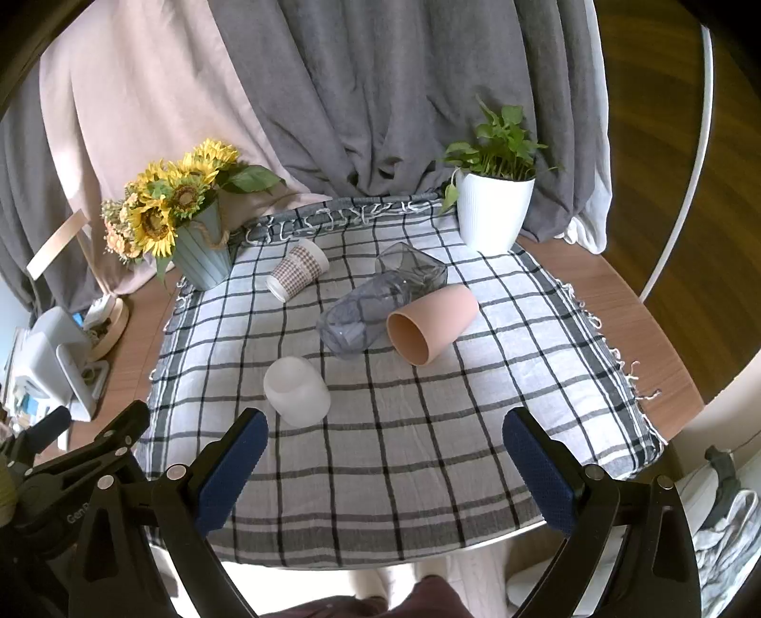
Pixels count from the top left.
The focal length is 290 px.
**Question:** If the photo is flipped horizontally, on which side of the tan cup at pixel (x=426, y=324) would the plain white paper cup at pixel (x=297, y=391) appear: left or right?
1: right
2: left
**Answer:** 1

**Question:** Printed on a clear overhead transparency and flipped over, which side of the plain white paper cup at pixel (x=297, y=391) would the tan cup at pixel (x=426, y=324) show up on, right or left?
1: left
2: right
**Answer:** 1

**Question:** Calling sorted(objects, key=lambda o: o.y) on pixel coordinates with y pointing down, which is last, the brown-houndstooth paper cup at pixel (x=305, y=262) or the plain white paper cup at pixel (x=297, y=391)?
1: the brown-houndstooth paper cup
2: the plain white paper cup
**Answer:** 2

